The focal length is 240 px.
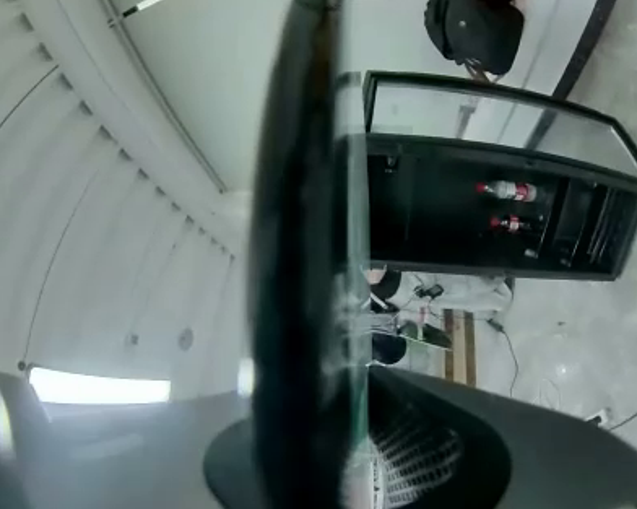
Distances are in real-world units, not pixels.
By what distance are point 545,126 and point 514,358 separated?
4.627 ft

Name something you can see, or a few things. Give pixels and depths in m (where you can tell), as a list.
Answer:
- glass shelf (303, 161)
- fridge (509, 202): 0.716 m

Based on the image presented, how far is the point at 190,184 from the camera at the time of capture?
6.880ft

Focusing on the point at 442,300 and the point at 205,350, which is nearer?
the point at 442,300

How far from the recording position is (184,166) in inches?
78.26

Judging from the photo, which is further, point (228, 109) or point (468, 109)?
point (228, 109)

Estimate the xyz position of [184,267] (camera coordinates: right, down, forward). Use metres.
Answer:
(-1.387, 0.136, 2.467)

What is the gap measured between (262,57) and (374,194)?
3.930ft

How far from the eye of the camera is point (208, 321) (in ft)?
9.45

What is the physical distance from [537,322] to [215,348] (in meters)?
3.19

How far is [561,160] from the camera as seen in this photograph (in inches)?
16.13

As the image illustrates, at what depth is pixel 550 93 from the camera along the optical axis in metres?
0.75

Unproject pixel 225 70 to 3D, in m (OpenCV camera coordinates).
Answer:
(-0.628, -1.130, 1.319)

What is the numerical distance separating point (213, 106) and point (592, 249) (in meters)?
2.29

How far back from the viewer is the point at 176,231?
7.649ft

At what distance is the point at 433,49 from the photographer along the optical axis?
96.4 centimetres

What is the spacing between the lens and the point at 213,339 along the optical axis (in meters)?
2.92

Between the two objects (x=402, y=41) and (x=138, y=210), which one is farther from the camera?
(x=138, y=210)
